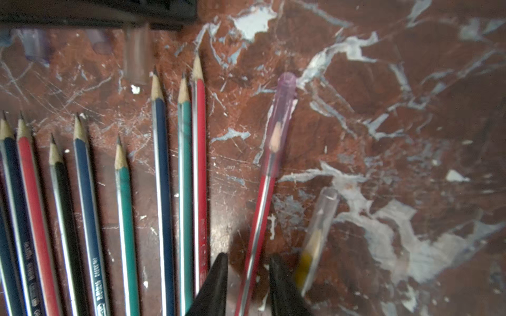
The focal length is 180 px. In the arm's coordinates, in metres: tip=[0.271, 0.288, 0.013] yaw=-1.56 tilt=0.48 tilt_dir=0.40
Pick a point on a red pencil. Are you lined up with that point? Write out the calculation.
Red pencil: at (201, 247)
Going straight down, the gripper lands at: (249, 259)
Error right in the image ≈ -0.027 m
Error up in the image ≈ 0.004 m
Image right, in the arm's axes = (cos(yaw), sin(yaw)) = (cos(-1.56), sin(-1.56)) = (0.011, -1.000)
Image up, in the arm's axes = (-sin(yaw), cos(yaw)) = (1.000, 0.011)
Move = error right × image right + error up × image up = -0.027 × (0.011, -1.000) + 0.004 × (1.000, 0.011) = (0.004, 0.027) m
New position = tip + move = (0.271, 0.288) + (0.004, 0.027) = (0.275, 0.315) m
Length of the move = √(0.004² + 0.027²) = 0.027 m
Lined up (within 0.02 m)? 0.027 ≥ 0.02, so no
